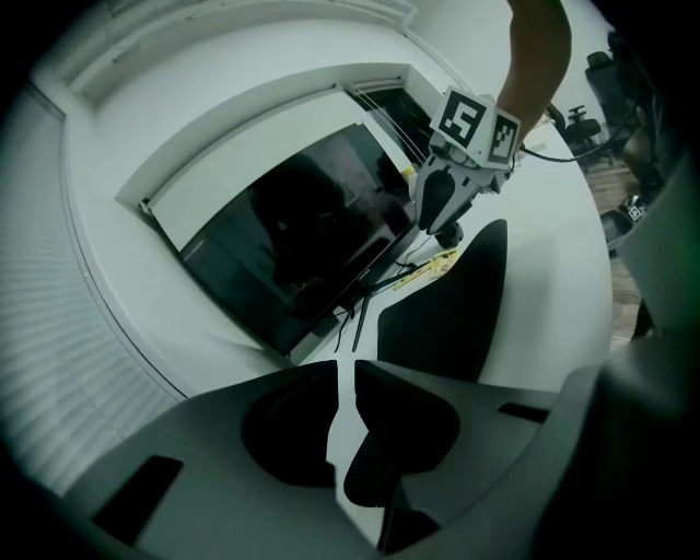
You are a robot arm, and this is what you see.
Prompt: Camera distance of point [358, 279]?
Response: That's 18.3 inches.

Prompt: Report the point-to-point distance between point [358, 279] and the dark monitor seen at [294, 242].
Response: Estimated: 7.8 inches.

Prompt: Nearer to camera: point [265, 370], or point [279, 228]?
Response: Point [279, 228] is nearer the lens.

Prompt: If I'm looking through this camera, how far away is the dark monitor seen at [294, 242]?
Response: I'd estimate 15.1 inches.

Prompt: What distance is point [362, 350] from the camera at?
Response: Looks like 15.8 inches.

Prompt: Find the distance between point [420, 200] and the camera.
Response: 9.3 inches, roughly.

Prompt: From this vantage point, how far off is point [374, 316]?
Response: Roughly 18.8 inches.

